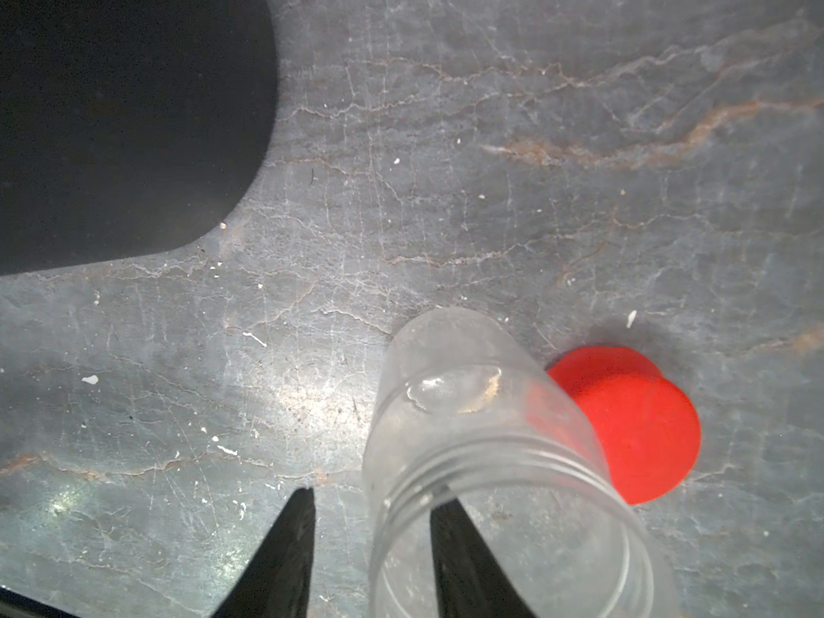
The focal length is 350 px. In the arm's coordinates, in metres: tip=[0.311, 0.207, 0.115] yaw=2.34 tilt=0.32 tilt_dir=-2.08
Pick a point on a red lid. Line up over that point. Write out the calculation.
Red lid: pixel (641, 415)
Spot straight below the gripper: (391, 377)
Gap right in the image ≈ 0.117 m
Gap up in the image ≈ -0.004 m
Image right, in the arm's axes = (cos(yaw), sin(yaw)) = (cos(2.34), sin(2.34)) = (-0.696, 0.718)
Image up, in the arm's axes = (-sin(yaw), cos(yaw)) = (-0.718, -0.696)
Move = gap right × image right + gap up × image up = 0.117 × (-0.696, 0.718) + (-0.004) × (-0.718, -0.696) = (-0.079, 0.087) m
Goal = tip + move = (0.311, 0.207) + (-0.079, 0.087) = (0.232, 0.294) m
Length of the move = √((-0.079)² + 0.087²) = 0.118 m
Lined up before the move (within 0.02 m)? 0.118 ≥ 0.02, so no
